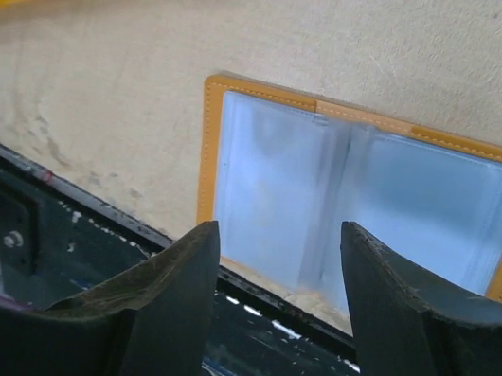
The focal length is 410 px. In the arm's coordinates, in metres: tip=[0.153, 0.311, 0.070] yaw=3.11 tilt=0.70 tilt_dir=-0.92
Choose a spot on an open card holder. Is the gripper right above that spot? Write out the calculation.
Open card holder: pixel (376, 200)
Going straight down, the gripper lands at: (331, 190)
Gap right in the picture ≈ 0.021 m
Gap up in the picture ≈ -0.001 m
Picture right, in the arm's axes = (cos(yaw), sin(yaw)) = (cos(3.11), sin(3.11)) = (-1.000, 0.032)
Picture up, in the arm's axes = (-sin(yaw), cos(yaw)) = (-0.032, -1.000)
Move = gap right · picture right + gap up · picture up = 0.021 · (-1.000, 0.032) + (-0.001) · (-0.032, -1.000) = (-0.021, 0.002) m
Target = tip + move = (0.153, 0.311) + (-0.021, 0.002) = (0.132, 0.313) m
Distance to move = √((-0.021)² + 0.002²) = 0.021 m
Lined up (within 0.02 m)? 0.021 ≥ 0.02, so no
